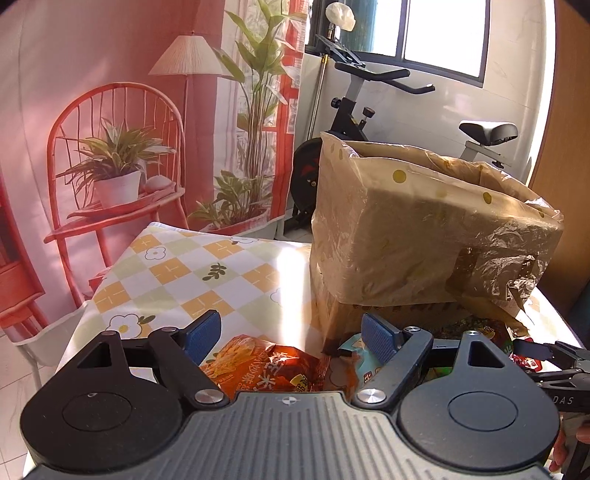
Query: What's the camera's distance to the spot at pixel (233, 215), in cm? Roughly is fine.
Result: Depth: 100 cm.
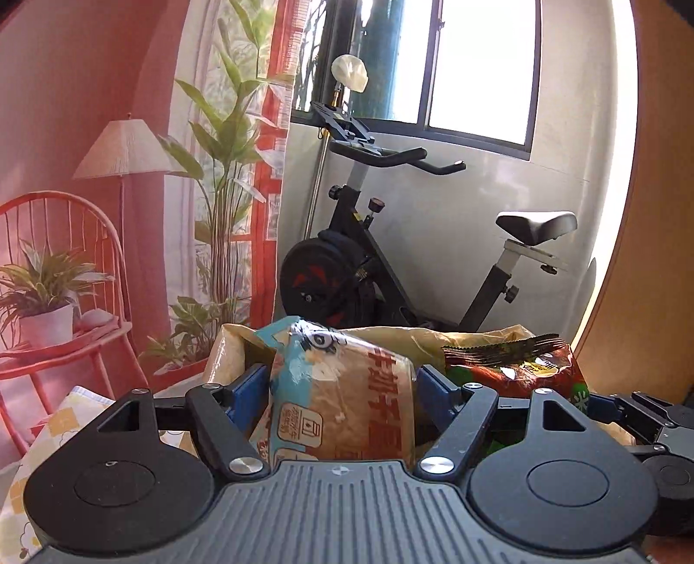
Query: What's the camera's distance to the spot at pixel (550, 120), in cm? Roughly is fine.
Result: Depth: 81 cm.
